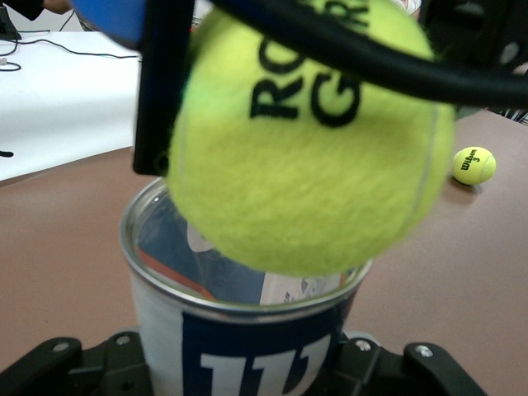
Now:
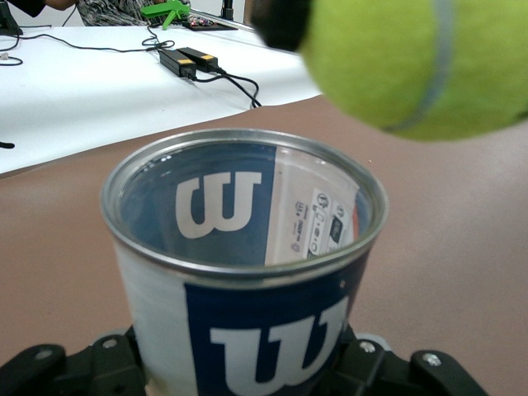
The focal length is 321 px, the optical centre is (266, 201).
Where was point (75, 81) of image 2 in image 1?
[73, 87]
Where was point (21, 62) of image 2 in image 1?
[19, 67]
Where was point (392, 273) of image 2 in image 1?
[383, 283]
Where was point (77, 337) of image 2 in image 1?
hidden
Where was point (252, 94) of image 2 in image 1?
hidden
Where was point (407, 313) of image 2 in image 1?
[397, 322]
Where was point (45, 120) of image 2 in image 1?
[44, 126]
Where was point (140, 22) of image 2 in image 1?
hidden
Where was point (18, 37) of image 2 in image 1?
[17, 42]
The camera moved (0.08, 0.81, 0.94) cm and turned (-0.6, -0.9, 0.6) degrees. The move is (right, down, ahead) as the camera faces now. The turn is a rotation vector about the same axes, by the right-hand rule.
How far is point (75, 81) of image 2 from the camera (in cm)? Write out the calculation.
In image 1: (73, 87)
Lens distortion: small
Corrected for the turn = (73, 87) rotated by (0.6, 0.9, -0.6) degrees = (78, 86)
Parallax in y = 86 - 81 = 5 px, too small to triangulate
Depth by eye: about 62.7 cm
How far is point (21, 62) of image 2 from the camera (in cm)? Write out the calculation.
In image 1: (19, 67)
Lens distortion: small
Corrected for the turn = (19, 67) rotated by (0.6, 0.9, -0.6) degrees = (24, 67)
Parallax in y = 67 - 62 = 5 px, too small to triangulate
Depth by eye: about 66.0 cm
